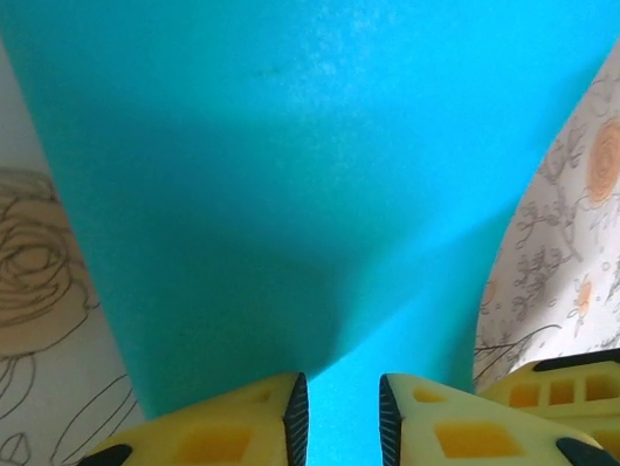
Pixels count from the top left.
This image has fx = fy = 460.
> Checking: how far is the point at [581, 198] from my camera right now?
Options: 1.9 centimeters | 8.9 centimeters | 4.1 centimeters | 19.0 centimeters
19.0 centimeters
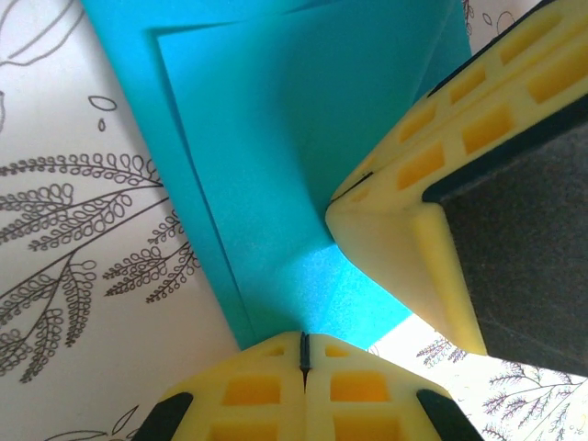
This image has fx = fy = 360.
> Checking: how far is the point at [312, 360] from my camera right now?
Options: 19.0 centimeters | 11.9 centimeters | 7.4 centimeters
7.4 centimeters
